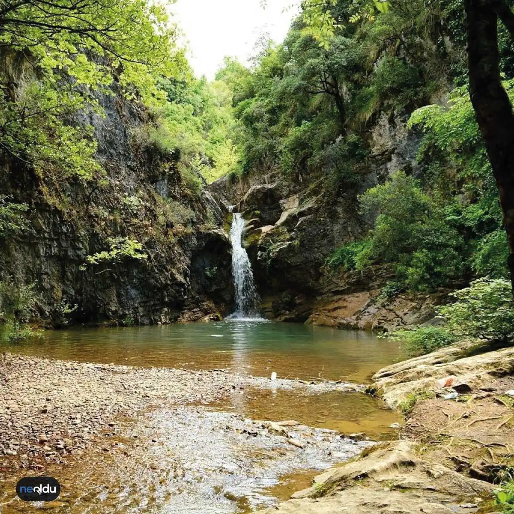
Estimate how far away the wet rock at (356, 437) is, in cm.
464.1
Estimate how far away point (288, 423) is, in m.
5.055
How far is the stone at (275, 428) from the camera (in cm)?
478.1
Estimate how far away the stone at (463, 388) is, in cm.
527.3
